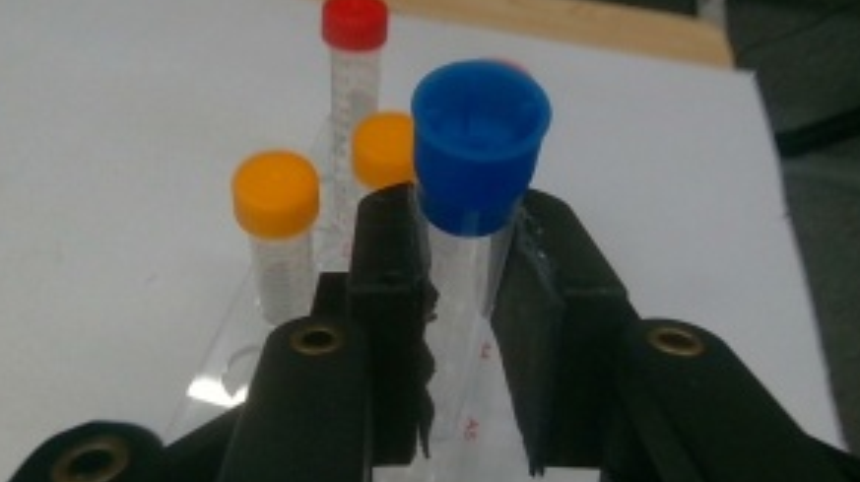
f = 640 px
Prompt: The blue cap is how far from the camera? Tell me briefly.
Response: 64 millimetres or so.

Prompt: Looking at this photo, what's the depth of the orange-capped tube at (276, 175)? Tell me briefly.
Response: 153 millimetres, roughly.

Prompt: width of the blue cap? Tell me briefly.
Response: 12 millimetres or so.

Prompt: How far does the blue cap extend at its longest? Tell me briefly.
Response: About 19 millimetres, I think.

